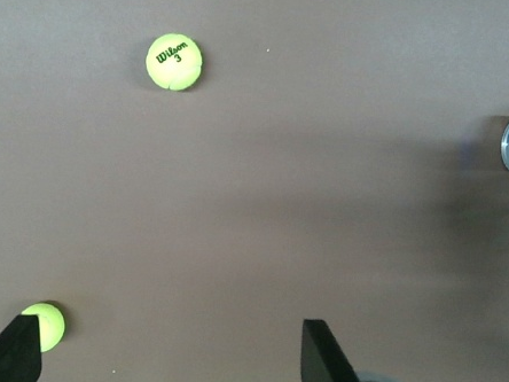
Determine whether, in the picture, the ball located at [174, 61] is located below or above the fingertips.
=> above
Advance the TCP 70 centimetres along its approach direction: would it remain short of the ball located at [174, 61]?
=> no
